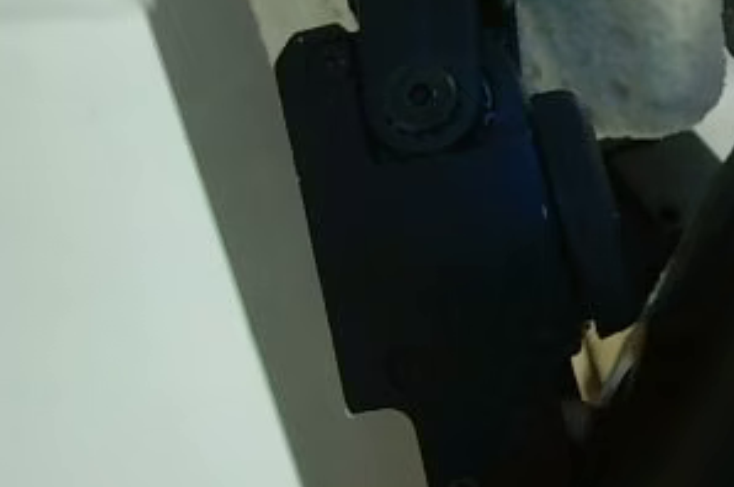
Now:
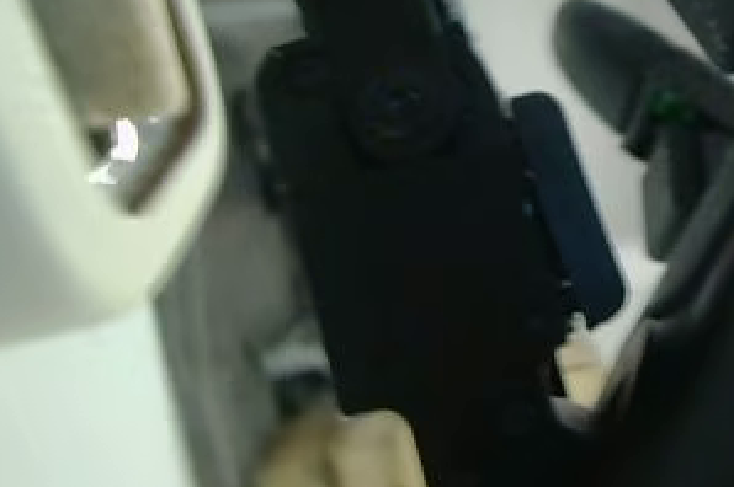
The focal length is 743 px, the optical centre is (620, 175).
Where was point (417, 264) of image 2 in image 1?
on the gripper
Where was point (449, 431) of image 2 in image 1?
on the gripper
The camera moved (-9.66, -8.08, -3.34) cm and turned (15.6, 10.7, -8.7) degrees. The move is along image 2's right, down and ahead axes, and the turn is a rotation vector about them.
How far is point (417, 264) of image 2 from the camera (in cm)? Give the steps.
In image 1: it moves with the camera, so can't triangulate
Depth by eye ≈ 7.2 cm
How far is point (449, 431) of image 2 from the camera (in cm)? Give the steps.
In image 1: it moves with the camera, so can't triangulate
Depth by eye ≈ 6.9 cm
